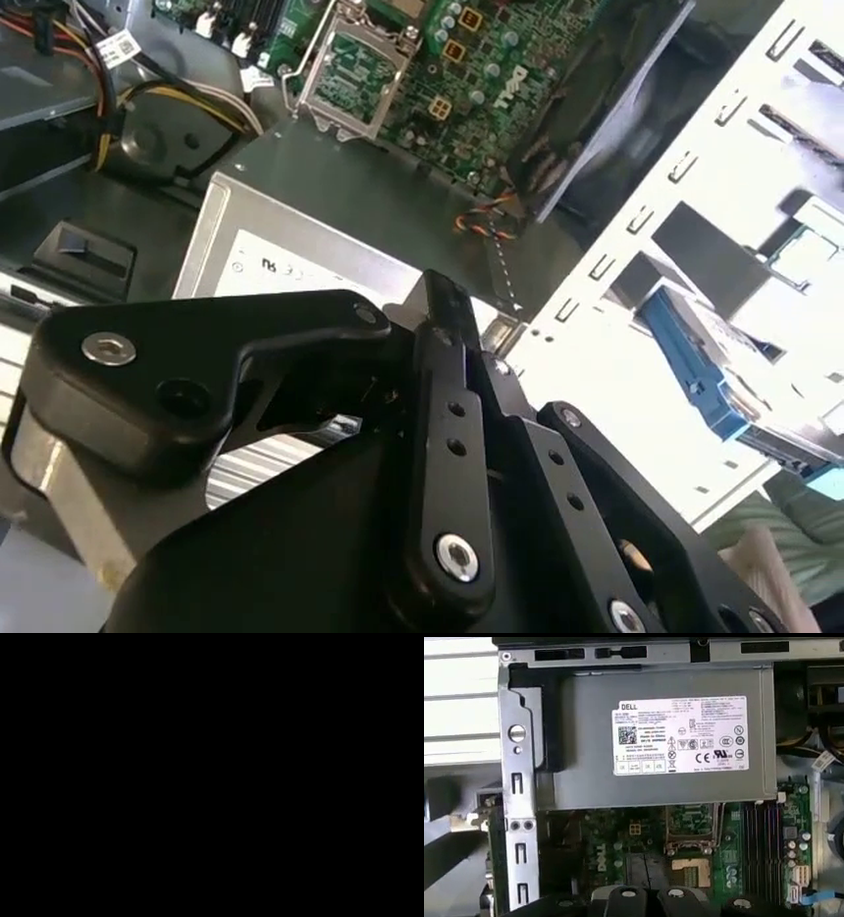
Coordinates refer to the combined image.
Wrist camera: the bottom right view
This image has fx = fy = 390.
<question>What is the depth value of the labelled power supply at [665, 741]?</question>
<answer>22.3 cm or so.</answer>
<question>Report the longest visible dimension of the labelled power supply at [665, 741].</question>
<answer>Probably 12.2 cm.</answer>
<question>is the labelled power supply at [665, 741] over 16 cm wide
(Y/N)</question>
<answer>N.</answer>
